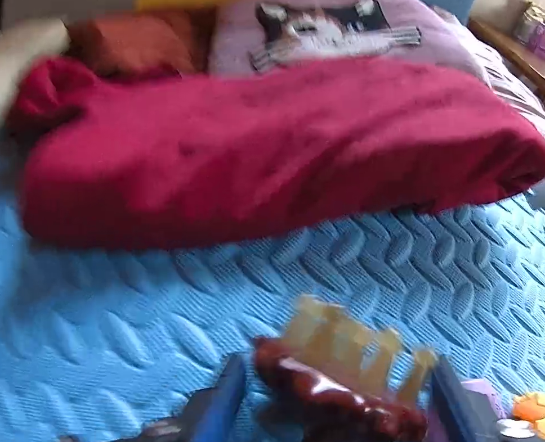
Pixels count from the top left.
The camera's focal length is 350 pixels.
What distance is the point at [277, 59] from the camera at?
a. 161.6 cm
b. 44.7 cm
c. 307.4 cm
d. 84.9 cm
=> b.
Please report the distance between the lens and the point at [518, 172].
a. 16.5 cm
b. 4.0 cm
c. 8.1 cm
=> a.
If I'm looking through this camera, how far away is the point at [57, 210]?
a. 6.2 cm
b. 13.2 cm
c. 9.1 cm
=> b.
